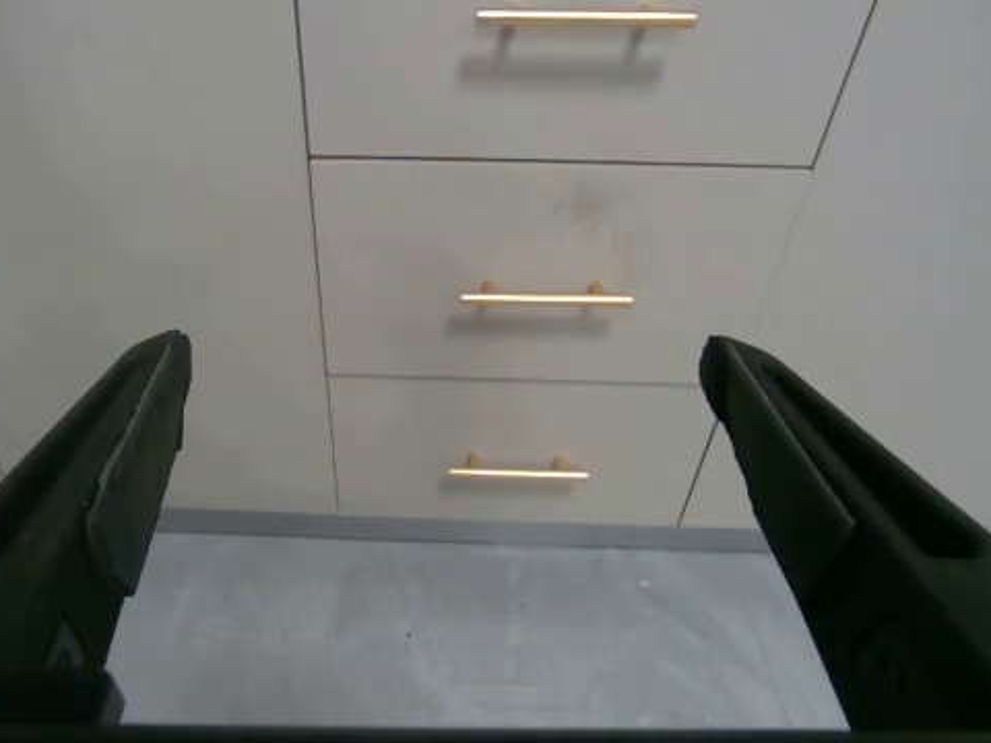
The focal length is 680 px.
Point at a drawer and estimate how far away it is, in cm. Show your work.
Position in the image: (715, 91)
Endpoints: (306, 82), (841, 82)
Size in the image = 841 − 306 = 535 px
Physical size ≈ 40.9 cm
Distance = focal length × physical size / size in the image = 680 × 40.9 / 535 = 52.0 cm
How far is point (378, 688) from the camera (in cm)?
70.9
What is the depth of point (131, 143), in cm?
55.1
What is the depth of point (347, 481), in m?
0.814
